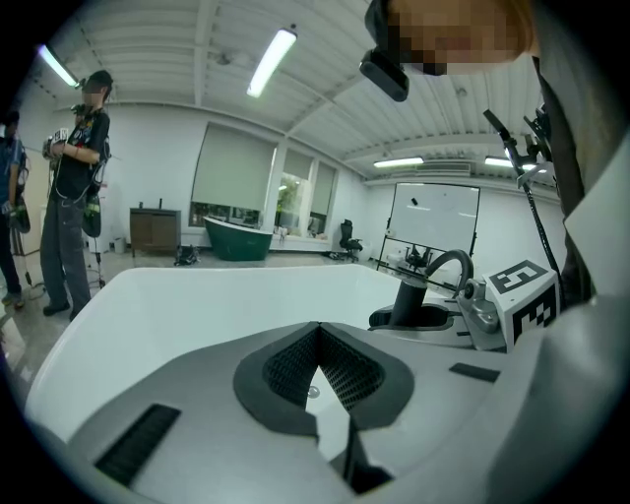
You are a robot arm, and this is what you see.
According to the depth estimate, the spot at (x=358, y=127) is 2.29 m from the camera.
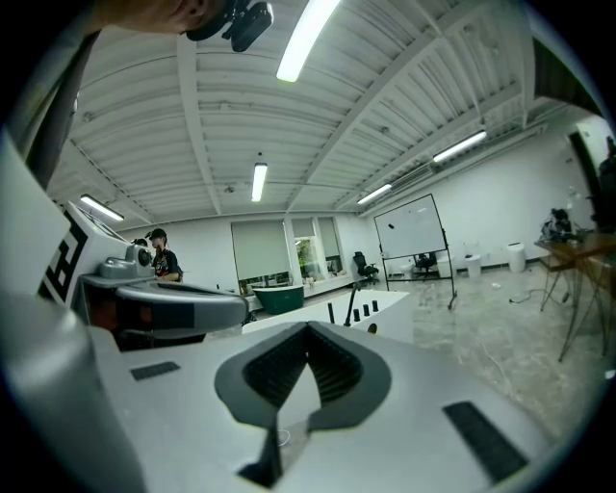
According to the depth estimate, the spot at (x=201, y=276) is 3.12 m from the camera.
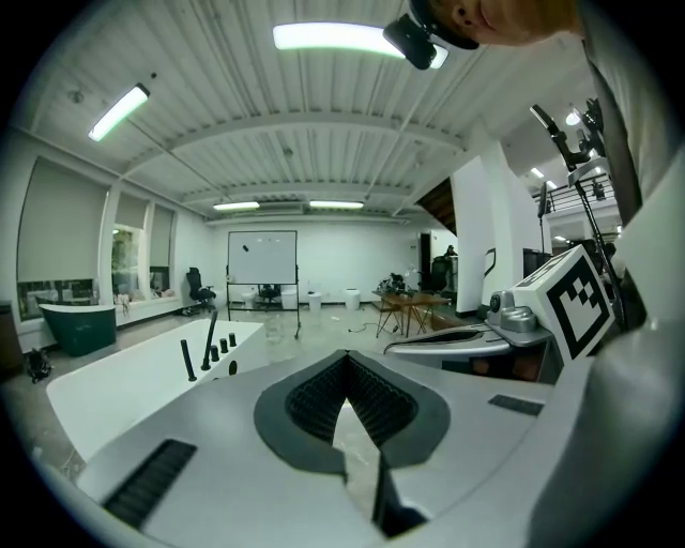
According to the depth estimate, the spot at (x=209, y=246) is 4.04 m from the camera.
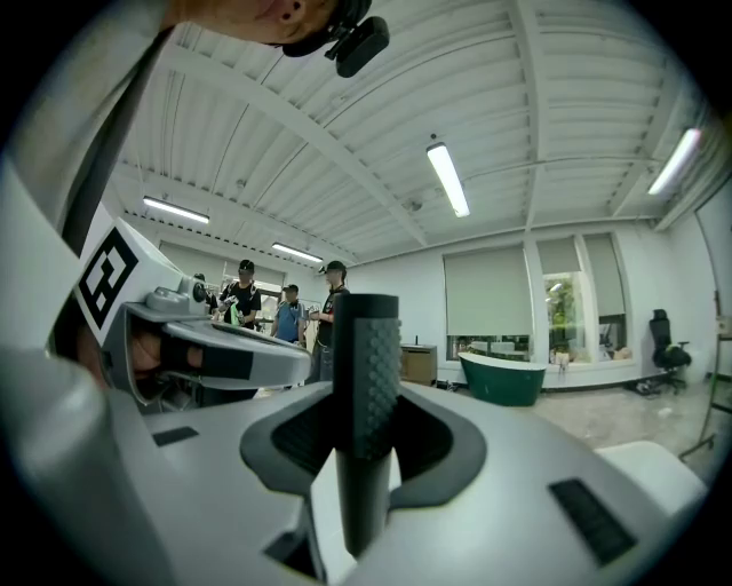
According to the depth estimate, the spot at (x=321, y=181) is 1.96 m from the camera.
